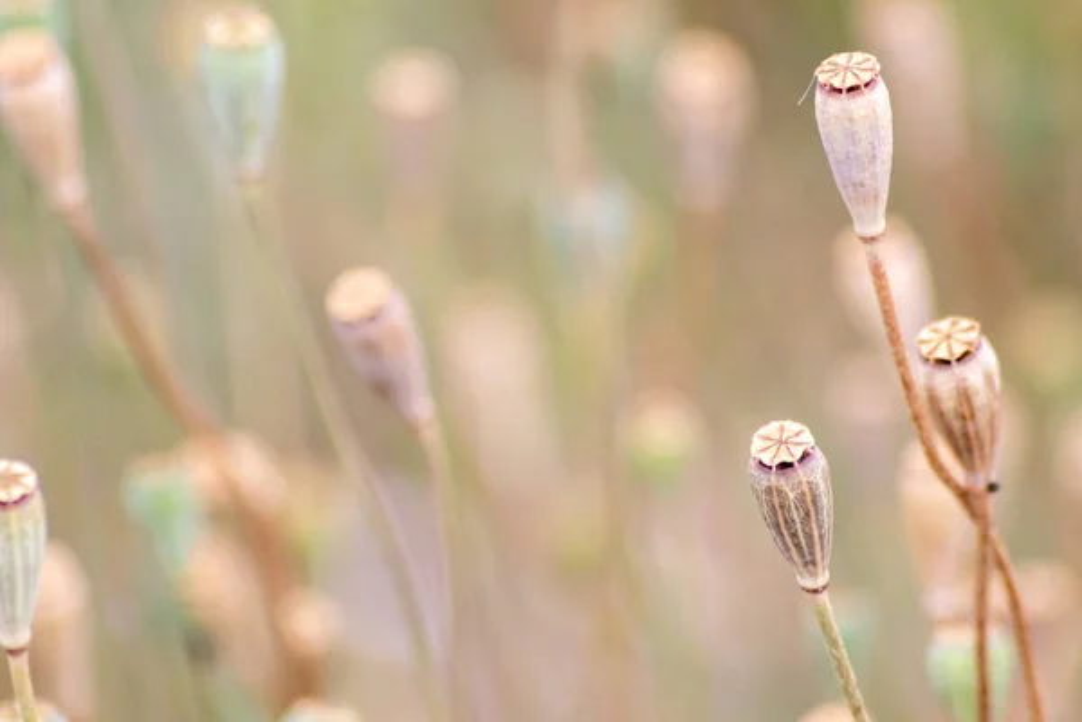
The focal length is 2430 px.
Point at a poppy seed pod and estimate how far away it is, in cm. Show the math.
Location: (857, 136)
Edge pixels: (844, 53), (871, 237)
Size in the image = sqrt((871 - 844)**2 + (237 - 53)**2) = 186 px
True size ~ 1.8 cm
Distance = focal length * true size / size in the image = 2430 * 1.8 / 186 = 23.5 cm
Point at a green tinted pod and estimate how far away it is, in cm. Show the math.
Location: (794, 499)
Edge pixels: (776, 421), (817, 591)
Size in the image = sqrt((817 - 776)**2 + (591 - 421)**2) = 175 px
True size ~ 1.7 cm
Distance = focal length * true size / size in the image = 2430 * 1.7 / 175 = 23.6 cm
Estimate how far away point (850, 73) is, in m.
0.232
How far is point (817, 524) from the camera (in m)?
0.231
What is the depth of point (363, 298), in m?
0.272
